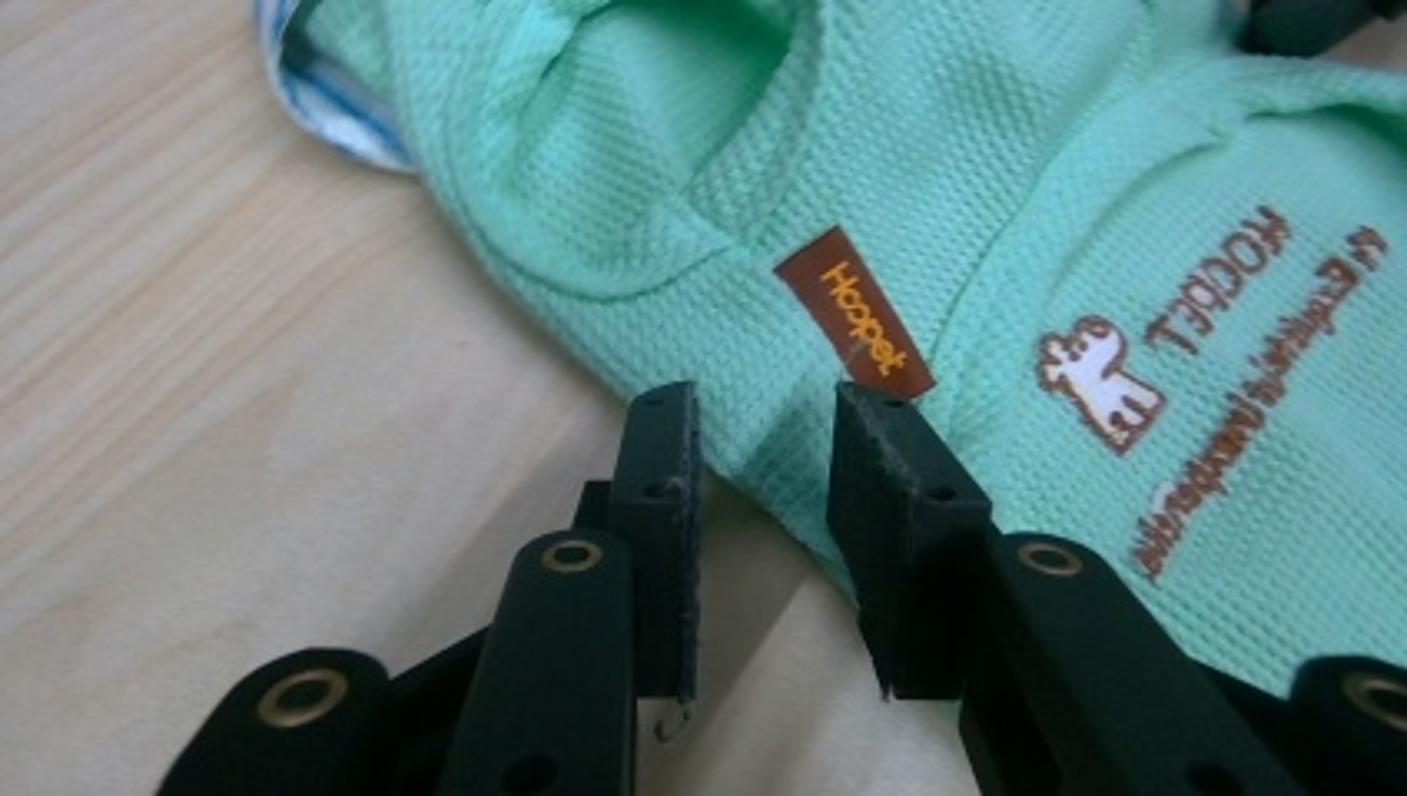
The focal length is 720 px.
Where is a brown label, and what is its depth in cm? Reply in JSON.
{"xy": [834, 283], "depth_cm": 11.3}
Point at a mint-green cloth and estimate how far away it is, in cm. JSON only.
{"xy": [1110, 190], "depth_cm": 13.6}
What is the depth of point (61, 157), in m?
0.125
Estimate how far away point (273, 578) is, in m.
0.106
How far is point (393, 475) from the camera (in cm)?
11.3
